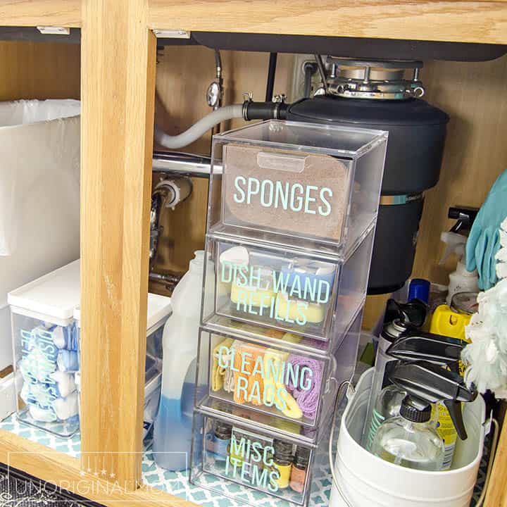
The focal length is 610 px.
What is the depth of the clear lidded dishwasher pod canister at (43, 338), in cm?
106.4
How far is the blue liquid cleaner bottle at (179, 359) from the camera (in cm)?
98.6
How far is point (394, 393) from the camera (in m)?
0.88
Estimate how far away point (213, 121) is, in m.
1.22
